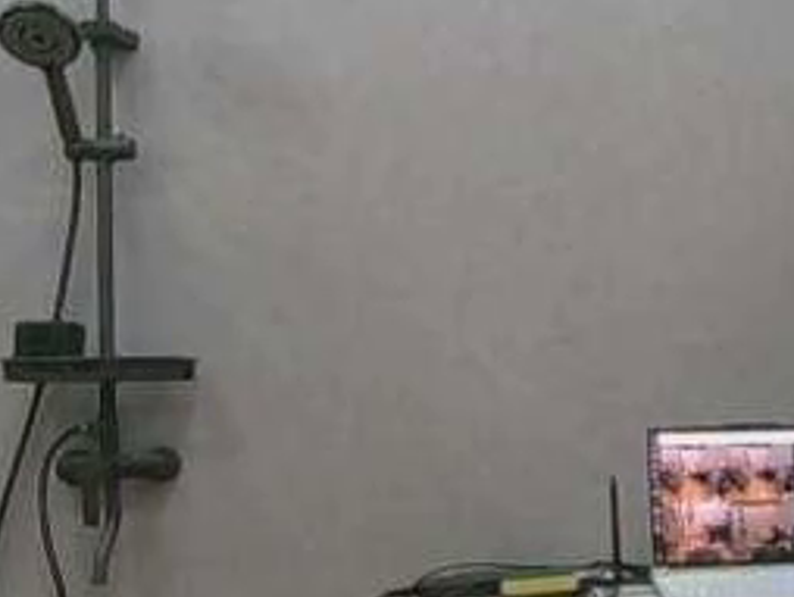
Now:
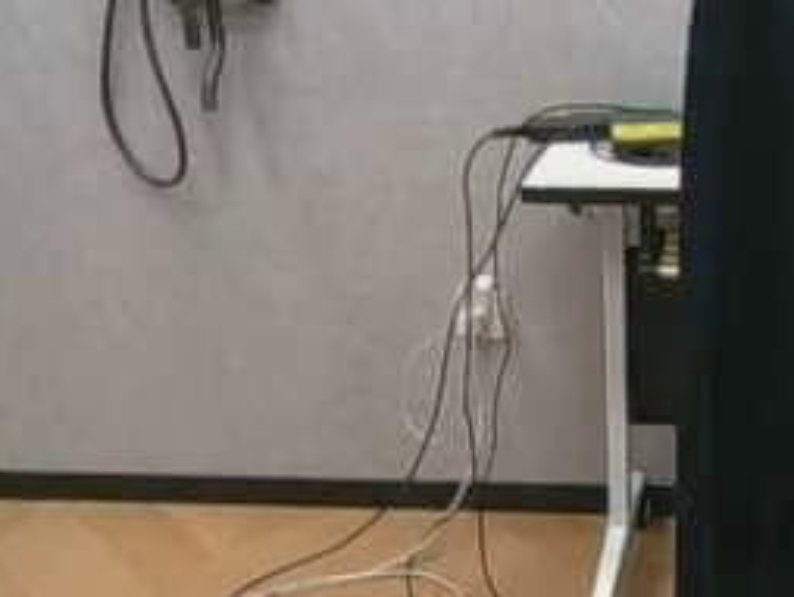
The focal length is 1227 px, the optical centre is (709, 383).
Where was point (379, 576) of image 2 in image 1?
out of view
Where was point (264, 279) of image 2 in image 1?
out of view
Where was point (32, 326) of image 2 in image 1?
out of view
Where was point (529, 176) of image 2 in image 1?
out of view
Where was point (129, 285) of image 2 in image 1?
out of view
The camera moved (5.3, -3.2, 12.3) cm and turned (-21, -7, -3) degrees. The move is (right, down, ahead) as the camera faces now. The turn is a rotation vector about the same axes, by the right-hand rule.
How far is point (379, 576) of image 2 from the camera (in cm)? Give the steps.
Match in image 1: out of view, so can't triangulate
Depth by eye: about 207.5 cm
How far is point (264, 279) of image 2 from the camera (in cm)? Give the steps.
Match in image 1: out of view, so can't triangulate
Depth by eye: about 214.0 cm
